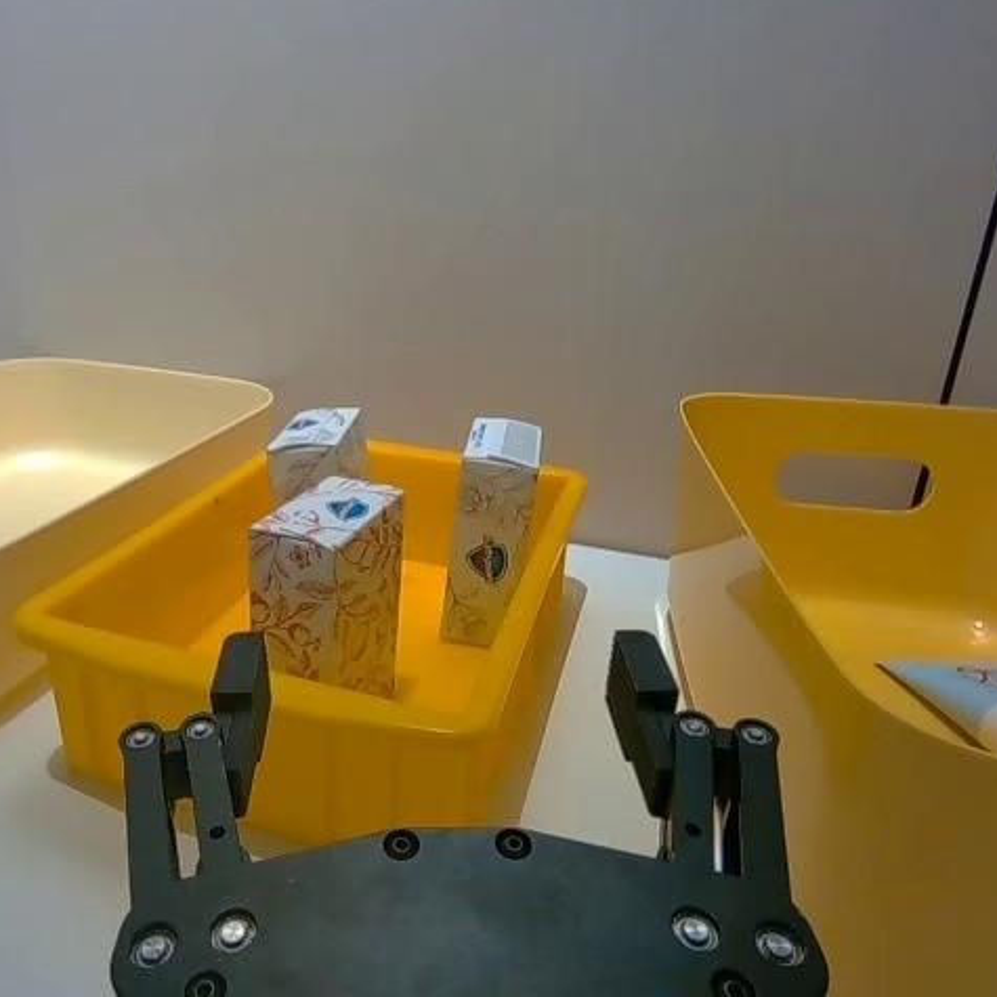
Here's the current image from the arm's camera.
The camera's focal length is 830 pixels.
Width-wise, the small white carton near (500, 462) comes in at three centimetres.
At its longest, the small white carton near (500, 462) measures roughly eleven centimetres.
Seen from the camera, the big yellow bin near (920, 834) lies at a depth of eighteen centimetres.
